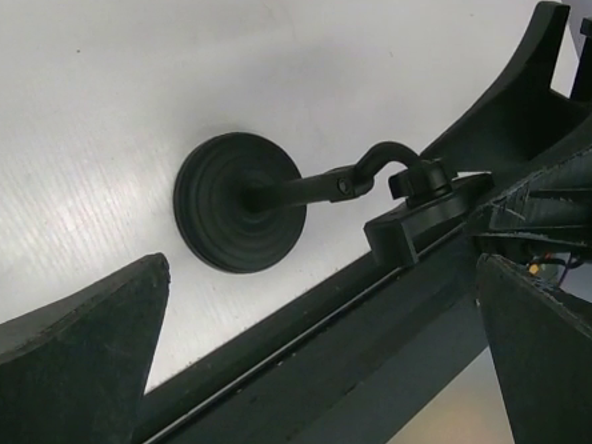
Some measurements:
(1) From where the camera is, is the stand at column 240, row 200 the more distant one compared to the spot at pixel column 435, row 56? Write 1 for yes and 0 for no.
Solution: 0
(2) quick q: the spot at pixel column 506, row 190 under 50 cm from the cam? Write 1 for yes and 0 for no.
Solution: 1
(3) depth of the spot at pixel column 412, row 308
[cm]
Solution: 51.6 cm, roughly.
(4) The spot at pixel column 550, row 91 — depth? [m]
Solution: 0.289 m from the camera.
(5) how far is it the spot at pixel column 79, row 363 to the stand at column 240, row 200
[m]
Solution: About 0.307 m.
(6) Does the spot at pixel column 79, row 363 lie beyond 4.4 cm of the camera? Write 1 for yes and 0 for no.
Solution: 1
